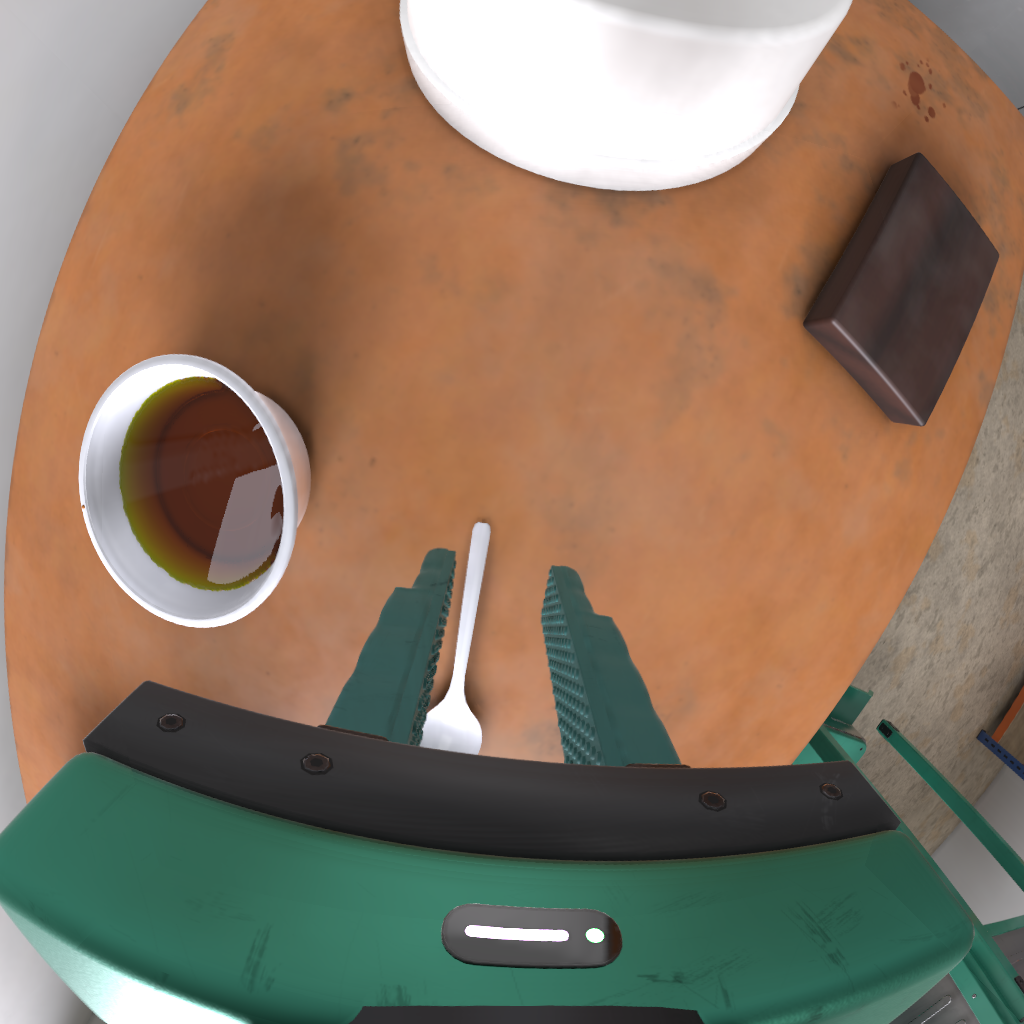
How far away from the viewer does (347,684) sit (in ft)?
0.33

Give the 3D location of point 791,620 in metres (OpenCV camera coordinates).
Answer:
(0.163, 0.063, 0.270)

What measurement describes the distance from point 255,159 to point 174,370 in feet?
0.41

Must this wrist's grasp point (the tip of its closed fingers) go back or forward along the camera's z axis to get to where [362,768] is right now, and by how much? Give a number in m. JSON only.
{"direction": "back", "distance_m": 0.141}

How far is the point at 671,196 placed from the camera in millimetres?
216

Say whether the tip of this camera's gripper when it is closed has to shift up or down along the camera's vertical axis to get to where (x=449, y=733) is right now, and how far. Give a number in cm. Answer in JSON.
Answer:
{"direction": "down", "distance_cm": 9.8}

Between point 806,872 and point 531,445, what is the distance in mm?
212

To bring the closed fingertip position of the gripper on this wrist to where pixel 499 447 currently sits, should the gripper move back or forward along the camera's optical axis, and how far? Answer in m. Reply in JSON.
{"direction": "forward", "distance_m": 0.038}

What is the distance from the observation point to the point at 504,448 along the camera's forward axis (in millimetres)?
244

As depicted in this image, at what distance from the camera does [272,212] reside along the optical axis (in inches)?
8.40

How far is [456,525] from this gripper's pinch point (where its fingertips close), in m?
0.06

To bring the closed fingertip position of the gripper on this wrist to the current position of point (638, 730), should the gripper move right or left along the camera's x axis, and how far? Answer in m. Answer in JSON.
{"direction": "right", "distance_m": 0.032}

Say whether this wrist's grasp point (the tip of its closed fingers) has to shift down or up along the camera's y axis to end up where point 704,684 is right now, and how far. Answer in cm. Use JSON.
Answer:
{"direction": "down", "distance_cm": 7.1}

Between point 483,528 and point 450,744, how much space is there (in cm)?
13.2

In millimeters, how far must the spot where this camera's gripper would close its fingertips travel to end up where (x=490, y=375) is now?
97

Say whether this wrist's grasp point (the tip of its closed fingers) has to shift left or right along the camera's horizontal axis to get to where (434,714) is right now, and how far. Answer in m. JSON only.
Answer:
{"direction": "left", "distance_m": 0.038}

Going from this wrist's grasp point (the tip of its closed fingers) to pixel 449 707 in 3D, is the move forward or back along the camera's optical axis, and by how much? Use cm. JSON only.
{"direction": "forward", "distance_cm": 6.3}

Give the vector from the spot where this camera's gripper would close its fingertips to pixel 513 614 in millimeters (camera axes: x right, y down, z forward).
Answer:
(6, 23, 58)

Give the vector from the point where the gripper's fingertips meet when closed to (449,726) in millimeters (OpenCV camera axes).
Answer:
(-31, 93, 72)

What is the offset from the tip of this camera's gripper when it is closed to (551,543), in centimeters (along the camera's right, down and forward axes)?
(2.4, -1.4, 4.9)
